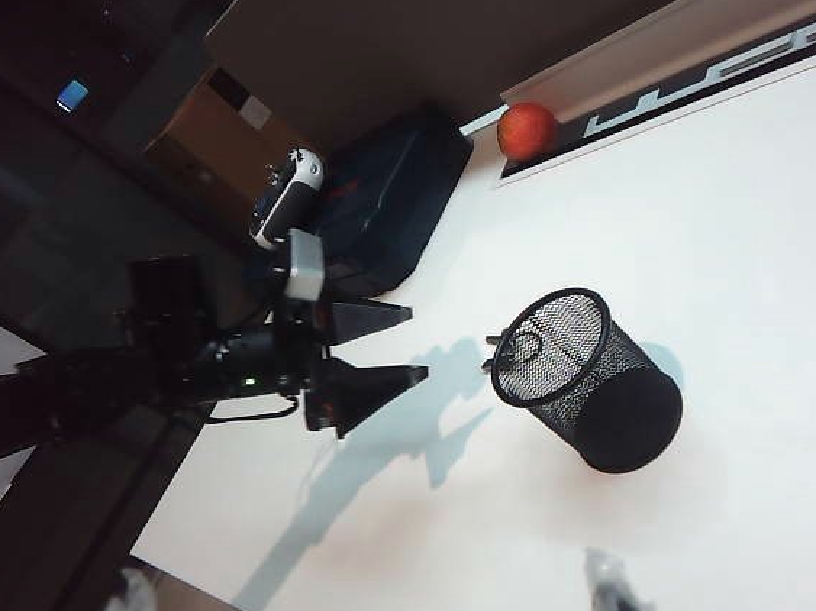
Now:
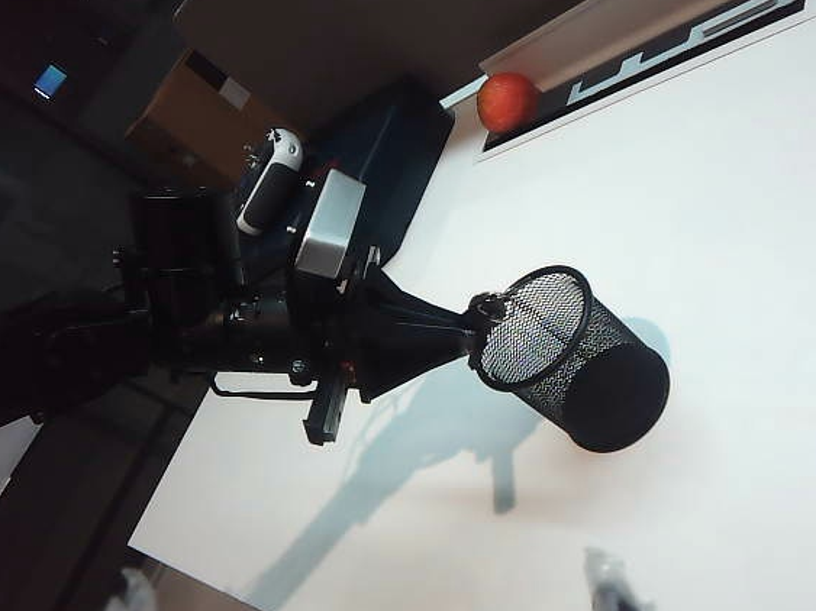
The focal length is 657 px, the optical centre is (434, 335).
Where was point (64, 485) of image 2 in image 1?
[64, 494]
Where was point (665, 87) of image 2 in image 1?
[682, 123]
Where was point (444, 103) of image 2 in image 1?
[464, 130]
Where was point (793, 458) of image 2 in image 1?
[802, 483]
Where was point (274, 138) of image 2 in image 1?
[297, 157]
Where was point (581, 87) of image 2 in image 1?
[599, 120]
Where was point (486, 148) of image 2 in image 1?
[504, 175]
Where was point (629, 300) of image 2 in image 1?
[643, 326]
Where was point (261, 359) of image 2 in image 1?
moved
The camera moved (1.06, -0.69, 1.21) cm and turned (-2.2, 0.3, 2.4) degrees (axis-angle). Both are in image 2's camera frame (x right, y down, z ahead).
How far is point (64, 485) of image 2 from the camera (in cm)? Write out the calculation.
Same point in image 1: (64, 494)
Lens distortion: small
Without the rotation = (64, 494) rotated by (2.2, -0.3, -2.4) degrees = (69, 483)
Disparity in x = 69 - 64 = 5 px, too small to triangulate
Estimated depth ~ 240.4 cm
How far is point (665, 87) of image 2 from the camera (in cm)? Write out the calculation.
Same point in image 1: (682, 123)
Lens distortion: small
Without the rotation = (682, 123) rotated by (2.2, -0.3, -2.4) degrees = (672, 85)
Disparity in x = 672 - 665 = 7 px, too small to triangulate
Estimated depth ~ 60.9 cm
